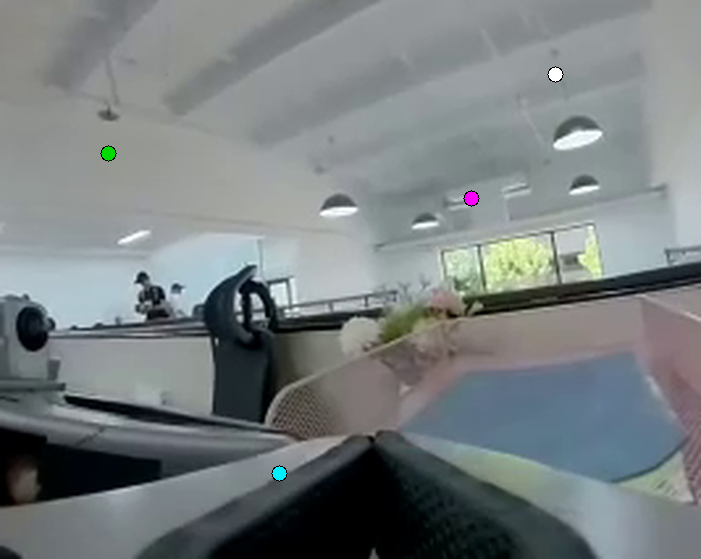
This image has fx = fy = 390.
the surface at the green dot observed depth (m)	4.39
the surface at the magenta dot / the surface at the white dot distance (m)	2.31
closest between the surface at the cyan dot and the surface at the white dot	surface at the cyan dot
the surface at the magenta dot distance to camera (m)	5.95
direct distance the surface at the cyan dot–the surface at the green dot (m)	5.47
